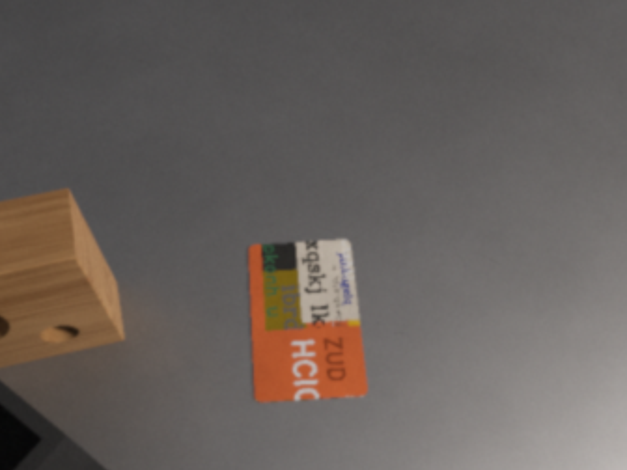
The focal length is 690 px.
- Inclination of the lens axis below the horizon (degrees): 59°
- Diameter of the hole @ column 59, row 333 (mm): 17 mm
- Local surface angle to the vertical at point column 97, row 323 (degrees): 0°
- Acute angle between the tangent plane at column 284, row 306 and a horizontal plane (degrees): 0°
